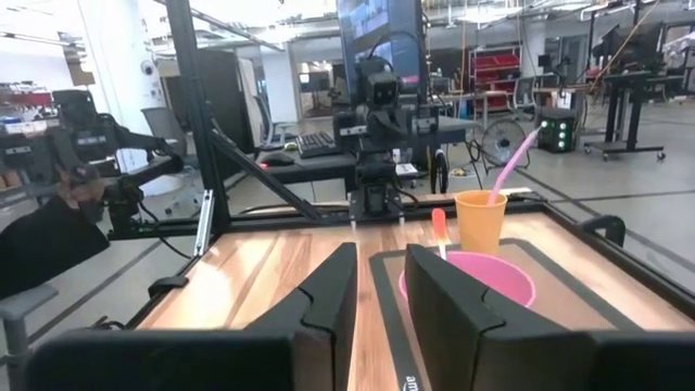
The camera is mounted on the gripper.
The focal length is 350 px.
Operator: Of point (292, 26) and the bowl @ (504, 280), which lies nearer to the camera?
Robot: the bowl @ (504, 280)
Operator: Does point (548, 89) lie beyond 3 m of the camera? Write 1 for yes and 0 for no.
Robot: 1
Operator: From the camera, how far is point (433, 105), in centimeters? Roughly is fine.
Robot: 62 cm
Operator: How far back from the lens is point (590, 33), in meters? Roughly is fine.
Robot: 4.73 m
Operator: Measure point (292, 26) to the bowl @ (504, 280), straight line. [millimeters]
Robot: 5097 mm
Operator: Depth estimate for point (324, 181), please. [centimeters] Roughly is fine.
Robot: 116 cm
